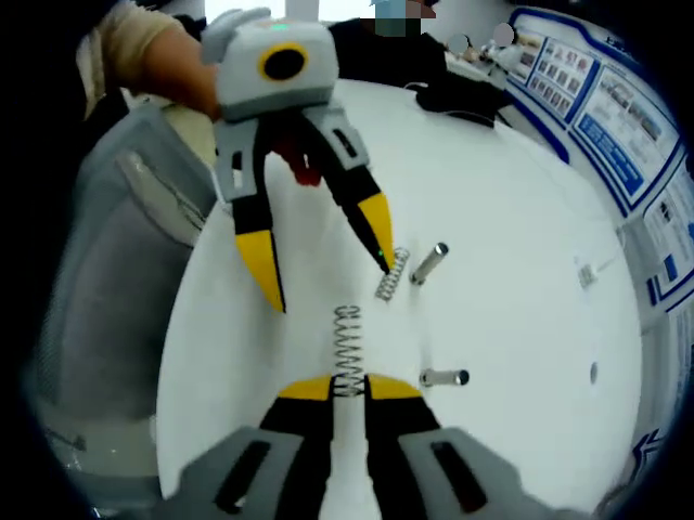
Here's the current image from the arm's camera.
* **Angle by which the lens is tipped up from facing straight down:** 28°
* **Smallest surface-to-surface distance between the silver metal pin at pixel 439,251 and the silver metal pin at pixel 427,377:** 8.1 cm
